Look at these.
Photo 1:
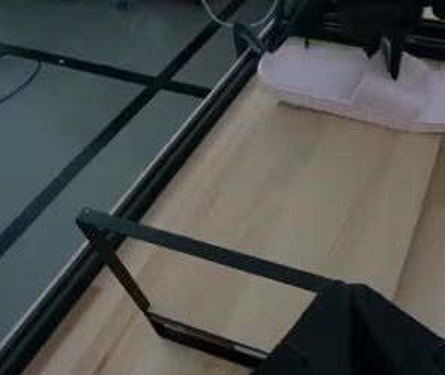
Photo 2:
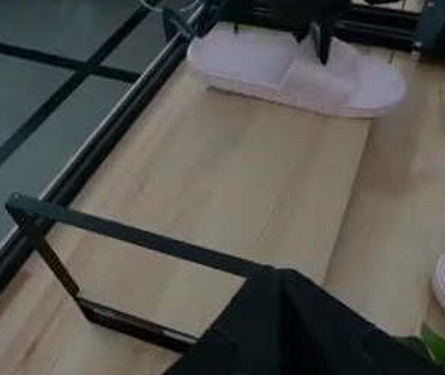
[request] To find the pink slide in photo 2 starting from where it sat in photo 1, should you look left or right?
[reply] left
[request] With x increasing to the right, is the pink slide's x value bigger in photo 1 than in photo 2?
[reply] yes
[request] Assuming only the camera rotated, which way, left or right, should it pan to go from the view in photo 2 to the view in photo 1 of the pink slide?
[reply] left
